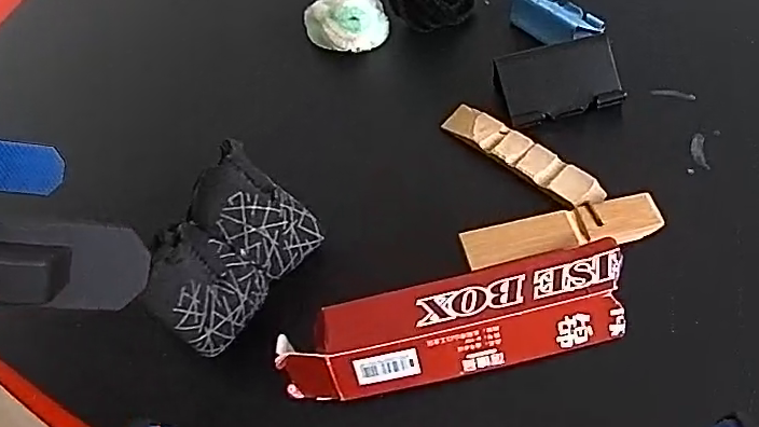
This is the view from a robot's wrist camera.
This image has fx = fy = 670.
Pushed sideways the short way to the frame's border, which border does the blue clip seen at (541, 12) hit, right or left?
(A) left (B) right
(B) right
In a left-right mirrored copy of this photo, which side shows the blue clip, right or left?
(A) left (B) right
(A) left
